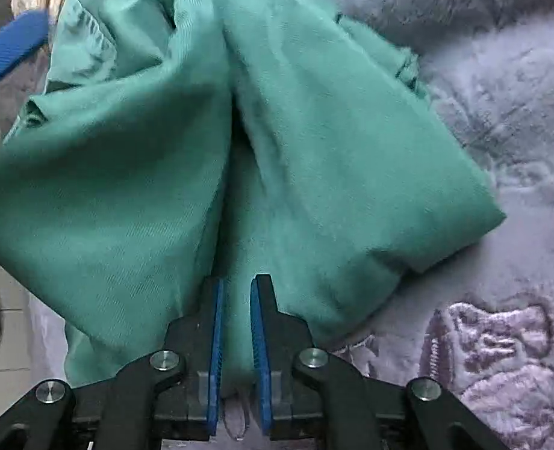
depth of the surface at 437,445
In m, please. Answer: That's 0.056 meters.
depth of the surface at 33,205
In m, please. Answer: That's 0.089 meters.
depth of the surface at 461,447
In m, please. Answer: That's 0.058 meters.
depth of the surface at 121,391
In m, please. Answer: That's 0.065 meters.
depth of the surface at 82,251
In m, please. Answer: That's 0.095 meters.
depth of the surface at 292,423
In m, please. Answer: That's 0.067 meters.
